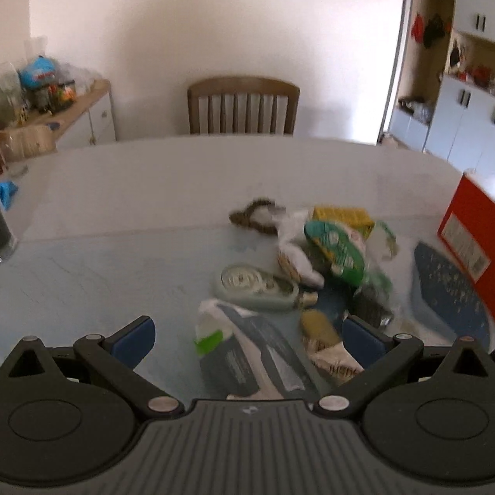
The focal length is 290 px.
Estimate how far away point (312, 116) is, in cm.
125.5
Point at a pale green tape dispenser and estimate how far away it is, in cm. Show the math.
Location: (252, 287)
Opposite edges: (216, 276), (306, 306)
Size in pixels = √((306 − 216)² + (306 − 276)²) = 95 px
Physical size ≈ 9.1 cm
Distance = focal length × physical size / size in pixels = 290 × 9.1 / 95 = 27.8 cm
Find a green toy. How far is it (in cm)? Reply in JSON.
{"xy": [334, 250], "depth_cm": 28.6}
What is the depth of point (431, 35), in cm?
195.5
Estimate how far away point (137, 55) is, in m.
0.92
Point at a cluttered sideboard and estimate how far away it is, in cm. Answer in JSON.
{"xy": [70, 103], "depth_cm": 75.0}
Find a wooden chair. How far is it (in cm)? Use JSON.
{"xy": [243, 88], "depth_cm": 103.7}
